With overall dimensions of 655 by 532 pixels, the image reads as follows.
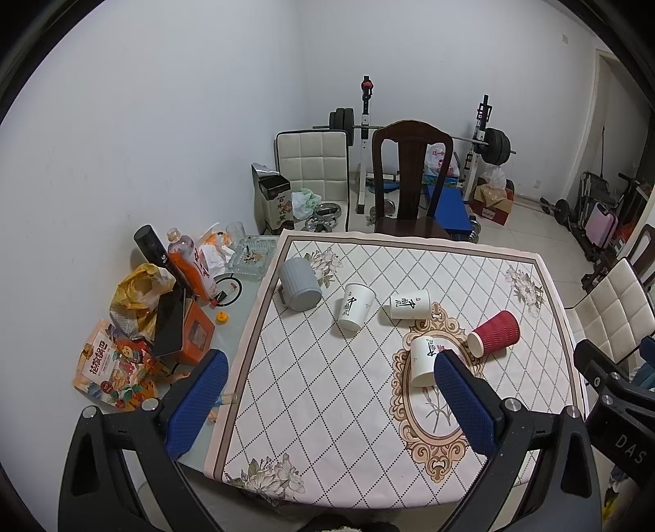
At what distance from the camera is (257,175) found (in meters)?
1.081

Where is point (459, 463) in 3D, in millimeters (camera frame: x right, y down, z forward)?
(251, 359, 339)

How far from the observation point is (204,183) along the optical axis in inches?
28.74

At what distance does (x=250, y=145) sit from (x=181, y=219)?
0.563 meters

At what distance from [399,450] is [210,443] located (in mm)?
376

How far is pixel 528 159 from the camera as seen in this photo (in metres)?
1.809

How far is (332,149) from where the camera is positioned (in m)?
1.250

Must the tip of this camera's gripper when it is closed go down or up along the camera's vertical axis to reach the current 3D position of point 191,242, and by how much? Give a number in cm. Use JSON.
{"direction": "up", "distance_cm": 11.7}

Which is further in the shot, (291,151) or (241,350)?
(291,151)

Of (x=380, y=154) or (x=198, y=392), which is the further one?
(x=380, y=154)

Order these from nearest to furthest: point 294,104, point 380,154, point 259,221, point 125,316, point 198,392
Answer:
point 198,392 < point 125,316 < point 380,154 < point 259,221 < point 294,104

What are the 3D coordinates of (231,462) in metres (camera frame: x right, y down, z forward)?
(-0.191, 0.363, 0.368)

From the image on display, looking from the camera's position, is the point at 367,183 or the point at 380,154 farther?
the point at 367,183

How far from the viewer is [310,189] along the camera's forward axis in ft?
4.632

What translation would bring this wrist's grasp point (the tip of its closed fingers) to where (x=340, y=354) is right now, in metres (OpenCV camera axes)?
(0.025, 0.130, 0.390)

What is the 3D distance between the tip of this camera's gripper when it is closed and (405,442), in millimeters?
404

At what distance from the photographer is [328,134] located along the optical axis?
120.0 centimetres

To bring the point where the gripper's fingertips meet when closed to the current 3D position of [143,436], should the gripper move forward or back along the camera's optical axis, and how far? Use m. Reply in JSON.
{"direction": "back", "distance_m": 0.080}

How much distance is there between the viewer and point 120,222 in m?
0.416

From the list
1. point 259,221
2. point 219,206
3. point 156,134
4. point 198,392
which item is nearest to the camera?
point 198,392

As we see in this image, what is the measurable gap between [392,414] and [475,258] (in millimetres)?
520

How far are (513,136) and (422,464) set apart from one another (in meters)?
2.737

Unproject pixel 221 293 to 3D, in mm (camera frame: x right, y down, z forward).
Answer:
(-293, 44, 641)

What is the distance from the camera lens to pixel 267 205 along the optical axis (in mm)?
1112

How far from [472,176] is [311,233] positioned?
1.933 m

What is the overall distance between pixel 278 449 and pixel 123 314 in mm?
439

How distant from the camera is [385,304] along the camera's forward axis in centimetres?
59.6
